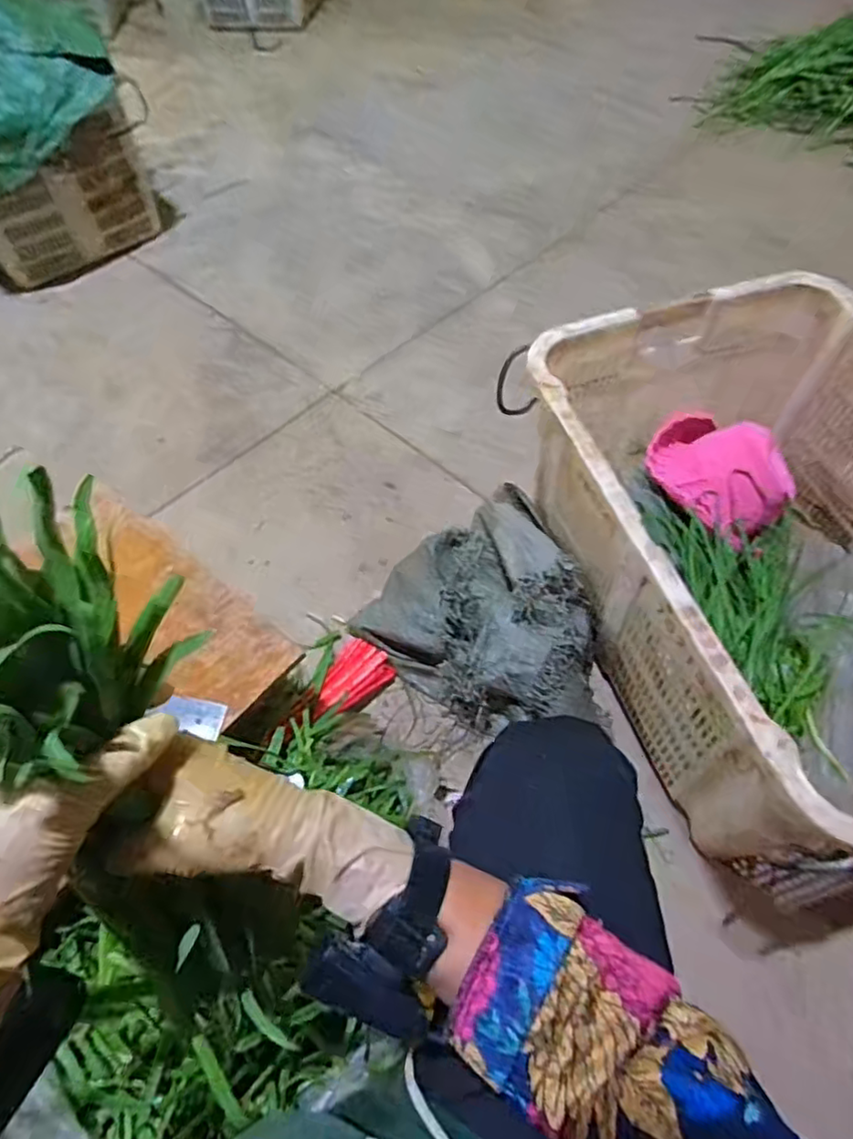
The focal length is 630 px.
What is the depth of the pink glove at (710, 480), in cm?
96.3
